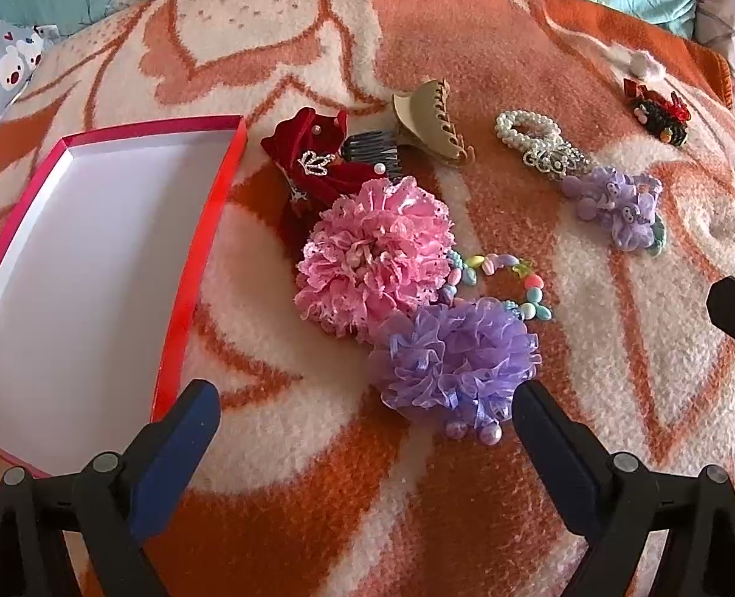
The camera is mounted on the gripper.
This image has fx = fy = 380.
Which is nearer in depth, pixel <146, 125> or pixel <316, 285>?
pixel <316, 285>
Which is nearer in depth, pixel <172, 350> or pixel <486, 65>?
pixel <172, 350>
How far do you reckon pixel <117, 425> is from pixel <326, 462>? [mm]
124
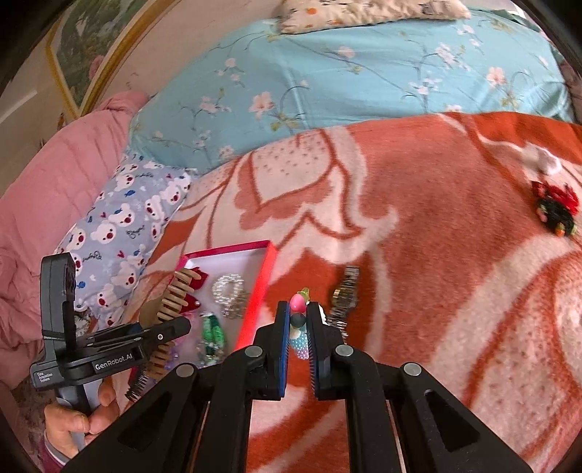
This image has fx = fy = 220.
Which is nearer in depth, pixel <321, 134> or pixel <311, 254>?
pixel <311, 254>
Which is nearer in depth, pixel <154, 108> or pixel <283, 298>?
pixel <283, 298>
How far do you reckon pixel <475, 203> is from pixel <321, 134>? [mm]
329
